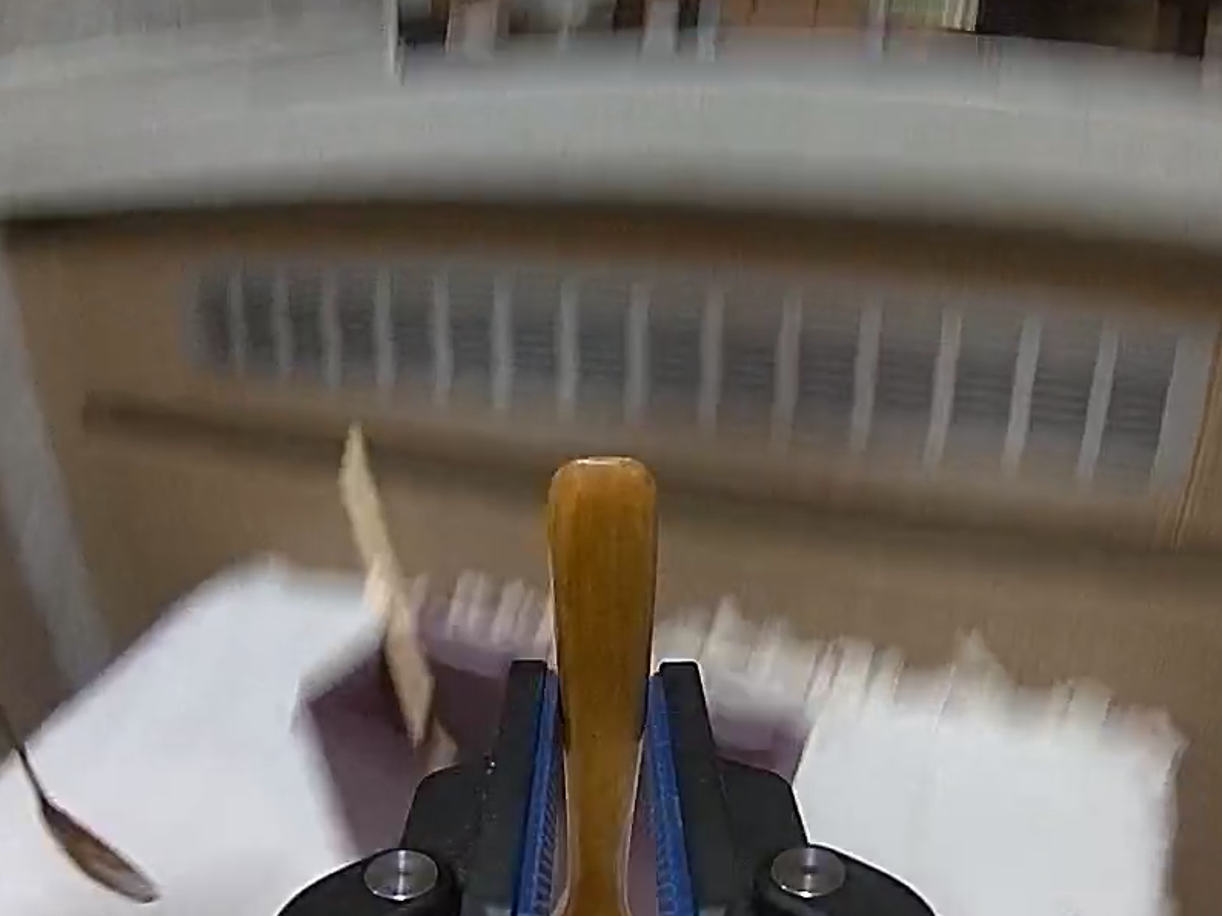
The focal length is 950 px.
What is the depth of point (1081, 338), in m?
0.394
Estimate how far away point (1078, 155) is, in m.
0.343
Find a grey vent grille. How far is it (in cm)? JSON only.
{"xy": [1081, 400], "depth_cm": 40.4}
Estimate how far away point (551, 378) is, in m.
0.498
